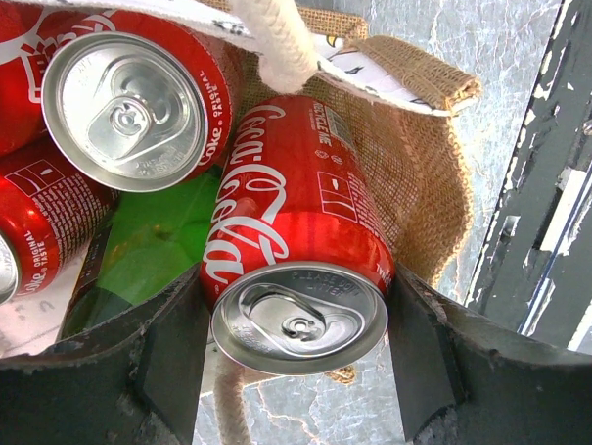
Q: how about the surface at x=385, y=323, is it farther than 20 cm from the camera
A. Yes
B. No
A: B
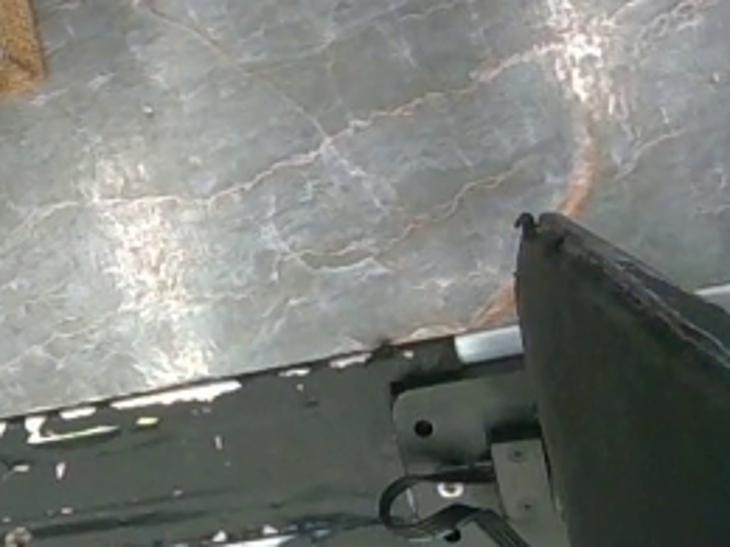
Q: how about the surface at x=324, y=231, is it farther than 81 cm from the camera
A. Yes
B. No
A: B
